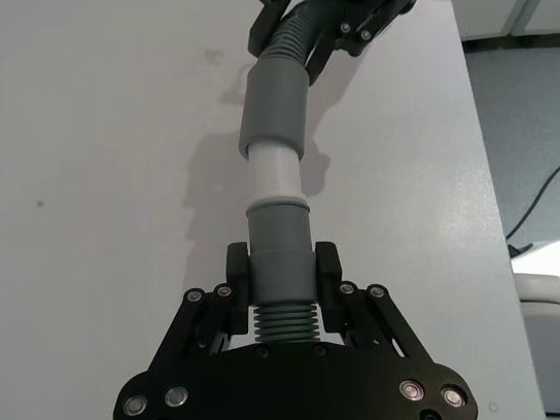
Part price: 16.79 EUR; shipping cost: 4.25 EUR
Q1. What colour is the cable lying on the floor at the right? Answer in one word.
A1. Black

Q2. More than 25 cm between the camera and the spot at (174, 107)?
A2. Yes.

Q3. Depth estimate for the grey-blue floor at pixel (536, 98), please.
A3. 126.5 cm.

Q4. In this picture, how far from the camera is the spot at (130, 300)?
A4. 26.9 cm.

Q5. Find the distance between the spot at (129, 44) and the camera.
A5. 36.4 cm.

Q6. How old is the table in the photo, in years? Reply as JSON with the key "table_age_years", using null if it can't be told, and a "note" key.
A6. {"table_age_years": null, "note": "The photo does not show how old the table is."}

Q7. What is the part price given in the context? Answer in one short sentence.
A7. The part price is 16.79 EUR.

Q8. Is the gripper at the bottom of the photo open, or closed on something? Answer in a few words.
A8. Closed on a grey cylinder

